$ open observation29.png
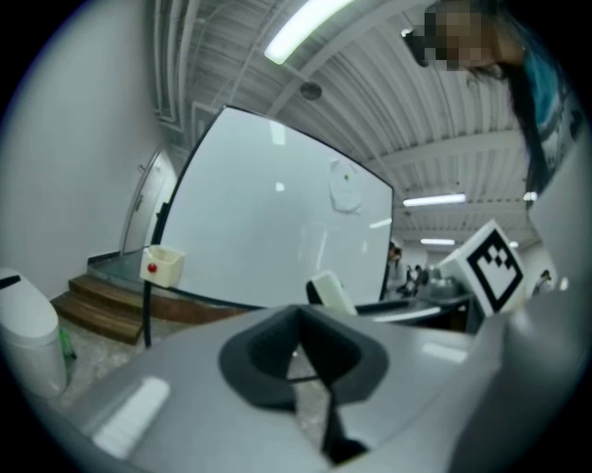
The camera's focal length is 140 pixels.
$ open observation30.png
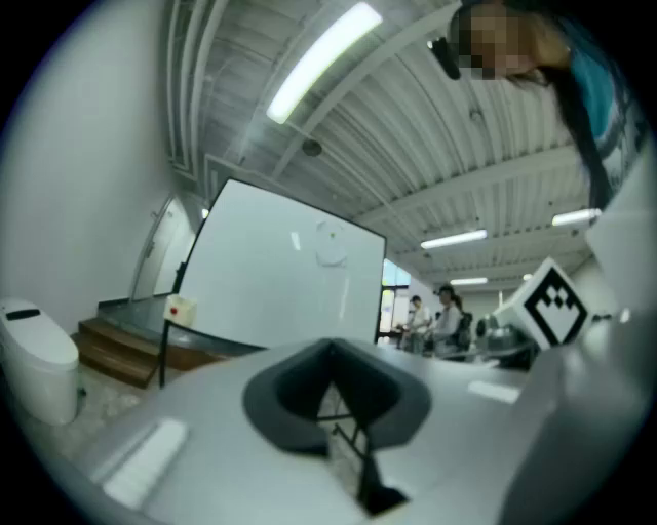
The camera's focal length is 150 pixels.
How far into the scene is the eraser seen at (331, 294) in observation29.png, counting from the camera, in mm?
129 mm

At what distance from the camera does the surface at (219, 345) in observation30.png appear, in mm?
1705 mm

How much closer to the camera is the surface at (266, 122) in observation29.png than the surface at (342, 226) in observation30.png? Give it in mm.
466 mm

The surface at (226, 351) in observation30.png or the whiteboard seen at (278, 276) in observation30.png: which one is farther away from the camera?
the surface at (226, 351) in observation30.png

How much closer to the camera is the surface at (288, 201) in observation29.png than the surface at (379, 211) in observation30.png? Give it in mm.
1952 mm

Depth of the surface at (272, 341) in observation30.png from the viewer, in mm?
742 mm

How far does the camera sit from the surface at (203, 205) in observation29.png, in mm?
486 mm

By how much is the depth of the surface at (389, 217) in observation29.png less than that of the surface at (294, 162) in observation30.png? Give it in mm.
1078 mm

